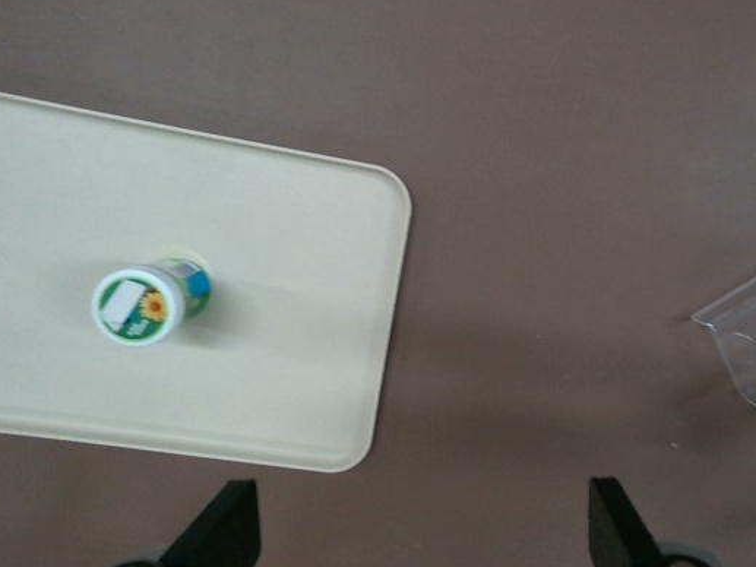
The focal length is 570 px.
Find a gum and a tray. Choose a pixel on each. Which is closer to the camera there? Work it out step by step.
Gum: at (145, 303), depth: about 38.1 cm
Tray: at (280, 374), depth: about 48.3 cm
Comparison: 38.1 < 48.3
Closer: gum
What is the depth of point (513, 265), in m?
0.491
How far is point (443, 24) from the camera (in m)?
0.452
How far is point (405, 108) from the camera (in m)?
0.459
